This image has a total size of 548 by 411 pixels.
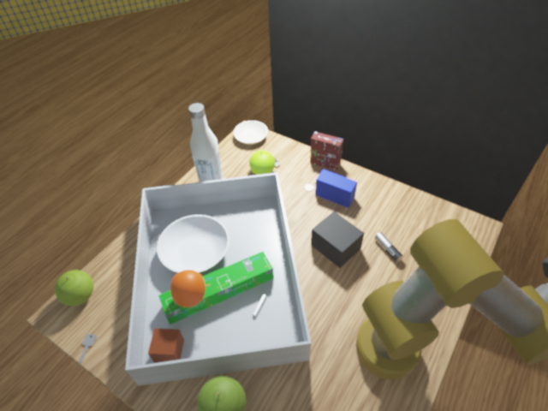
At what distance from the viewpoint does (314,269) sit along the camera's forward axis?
0.868 m

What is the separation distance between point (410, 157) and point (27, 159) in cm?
212.9

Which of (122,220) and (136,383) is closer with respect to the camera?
(136,383)

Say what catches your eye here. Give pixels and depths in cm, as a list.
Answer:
- battery (389, 247): 87.4 cm
- key (87, 343): 77.6 cm
- box (223, 285): 80.2 cm

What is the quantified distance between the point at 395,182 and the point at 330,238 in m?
0.278

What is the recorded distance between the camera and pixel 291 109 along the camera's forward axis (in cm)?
128.9

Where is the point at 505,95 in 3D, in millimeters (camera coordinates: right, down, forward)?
(497, -236, 905)

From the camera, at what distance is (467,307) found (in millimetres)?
801

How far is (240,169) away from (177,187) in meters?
0.190

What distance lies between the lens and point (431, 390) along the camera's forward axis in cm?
70.6

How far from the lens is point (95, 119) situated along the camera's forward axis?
2.581m

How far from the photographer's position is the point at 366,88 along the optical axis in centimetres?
109.1

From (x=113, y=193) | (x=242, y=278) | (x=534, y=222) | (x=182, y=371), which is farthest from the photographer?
(x=113, y=193)

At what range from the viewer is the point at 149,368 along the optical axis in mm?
678

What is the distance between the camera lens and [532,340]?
2.034 ft

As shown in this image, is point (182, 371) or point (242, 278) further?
point (242, 278)

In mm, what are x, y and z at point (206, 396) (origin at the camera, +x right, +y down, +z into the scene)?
(-103, 293, 647)

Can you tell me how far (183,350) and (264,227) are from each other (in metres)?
0.312
